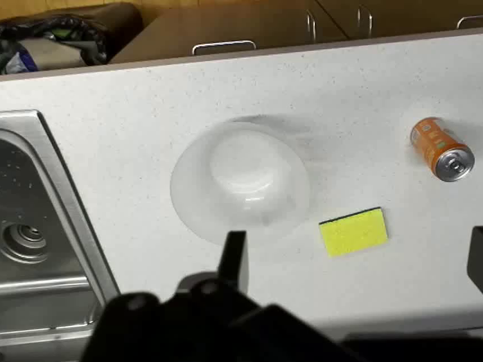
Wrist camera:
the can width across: 5.0 cm
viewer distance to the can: 54.6 cm
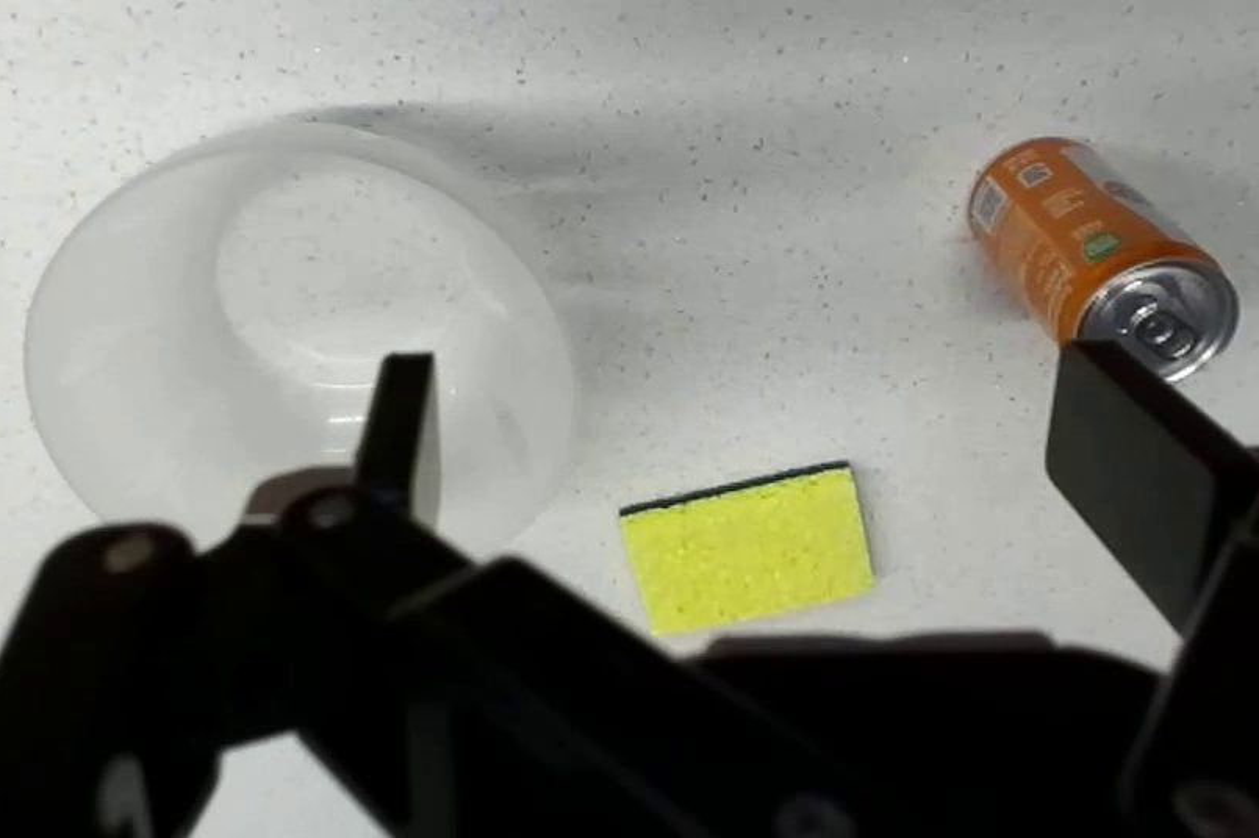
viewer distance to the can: 38.1 cm
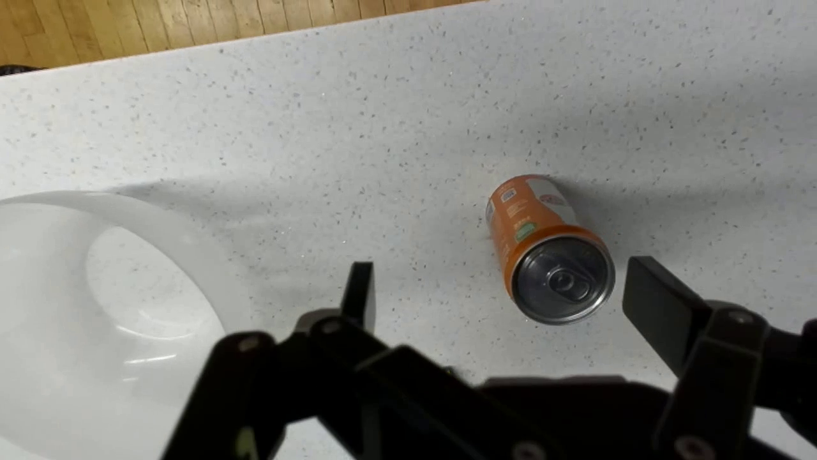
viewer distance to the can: 23.7 cm
